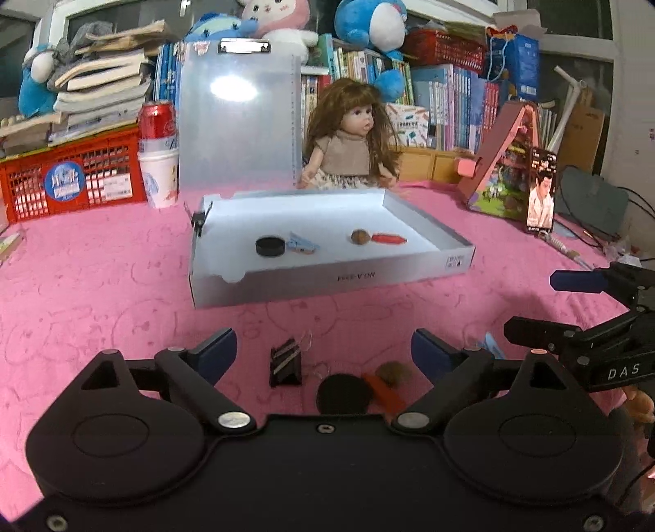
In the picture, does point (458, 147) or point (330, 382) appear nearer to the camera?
point (330, 382)

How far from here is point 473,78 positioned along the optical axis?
65.1 centimetres

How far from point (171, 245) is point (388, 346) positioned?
0.930 ft

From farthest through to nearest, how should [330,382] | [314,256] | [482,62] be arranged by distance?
[482,62] → [314,256] → [330,382]

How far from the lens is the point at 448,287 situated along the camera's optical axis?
30.9 centimetres

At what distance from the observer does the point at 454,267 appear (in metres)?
0.323

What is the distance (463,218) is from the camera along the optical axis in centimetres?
51.8

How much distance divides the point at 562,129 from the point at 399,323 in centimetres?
84.6

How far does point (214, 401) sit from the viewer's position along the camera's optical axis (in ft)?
0.212

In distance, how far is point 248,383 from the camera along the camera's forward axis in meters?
0.188

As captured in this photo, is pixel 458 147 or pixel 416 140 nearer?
pixel 416 140

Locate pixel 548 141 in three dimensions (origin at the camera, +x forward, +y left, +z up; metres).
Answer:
(0.658, -0.640, 0.336)

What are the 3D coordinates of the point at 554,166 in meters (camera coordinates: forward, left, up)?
(0.455, -0.447, 0.180)

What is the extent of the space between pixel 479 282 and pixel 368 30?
1.930 feet

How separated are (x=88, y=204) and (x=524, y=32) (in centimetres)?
119.7

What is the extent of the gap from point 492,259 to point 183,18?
0.887 m

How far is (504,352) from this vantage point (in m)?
0.223

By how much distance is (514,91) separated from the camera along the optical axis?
659 mm

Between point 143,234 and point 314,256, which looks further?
point 143,234

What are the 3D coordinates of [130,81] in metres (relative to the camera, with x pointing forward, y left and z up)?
(0.388, 0.344, 0.311)

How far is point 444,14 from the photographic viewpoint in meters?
0.658

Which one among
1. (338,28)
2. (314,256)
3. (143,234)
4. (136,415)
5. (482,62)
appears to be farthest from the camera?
(482,62)

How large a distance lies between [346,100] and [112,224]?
0.442 metres
